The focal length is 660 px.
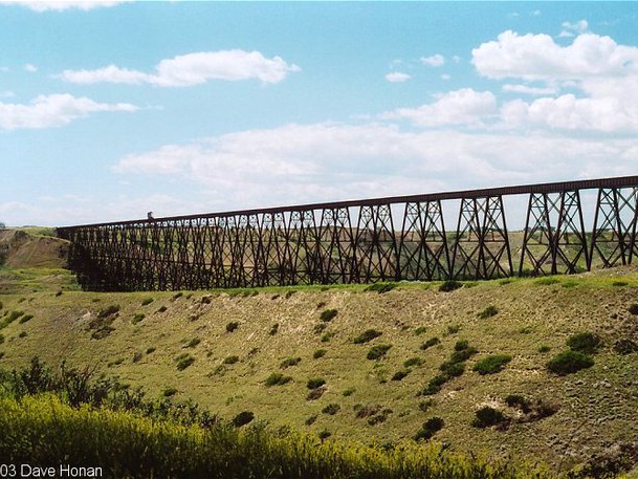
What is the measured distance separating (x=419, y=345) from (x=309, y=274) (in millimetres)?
24064

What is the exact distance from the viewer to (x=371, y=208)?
5087cm

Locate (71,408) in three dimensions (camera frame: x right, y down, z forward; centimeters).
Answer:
(-916, 626, 2450)

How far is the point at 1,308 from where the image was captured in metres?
72.7

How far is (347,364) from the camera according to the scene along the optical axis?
117 ft

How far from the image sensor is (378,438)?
87.5ft

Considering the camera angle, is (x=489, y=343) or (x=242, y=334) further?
(x=242, y=334)

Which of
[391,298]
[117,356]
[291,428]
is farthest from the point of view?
[117,356]

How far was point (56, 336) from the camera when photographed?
59256mm

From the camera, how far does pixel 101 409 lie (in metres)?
24.5

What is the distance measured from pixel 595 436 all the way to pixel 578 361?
4.74m

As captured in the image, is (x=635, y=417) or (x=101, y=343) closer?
(x=635, y=417)

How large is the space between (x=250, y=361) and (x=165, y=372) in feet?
22.3

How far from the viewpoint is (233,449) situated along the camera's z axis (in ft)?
62.7

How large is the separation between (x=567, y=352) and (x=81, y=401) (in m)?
20.1

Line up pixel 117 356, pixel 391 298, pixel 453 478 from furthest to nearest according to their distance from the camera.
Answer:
pixel 117 356 → pixel 391 298 → pixel 453 478

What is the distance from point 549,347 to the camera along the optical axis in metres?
28.3

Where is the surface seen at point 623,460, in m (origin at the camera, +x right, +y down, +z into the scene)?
(9.47, 6.87, 20.22)

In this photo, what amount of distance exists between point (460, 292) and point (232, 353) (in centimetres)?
1585

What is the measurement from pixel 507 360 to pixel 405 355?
637 centimetres

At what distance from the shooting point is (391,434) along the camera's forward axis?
26.6 meters

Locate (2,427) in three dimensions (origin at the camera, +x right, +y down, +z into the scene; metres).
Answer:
(-10.41, 6.17, 21.79)

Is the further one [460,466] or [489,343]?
[489,343]
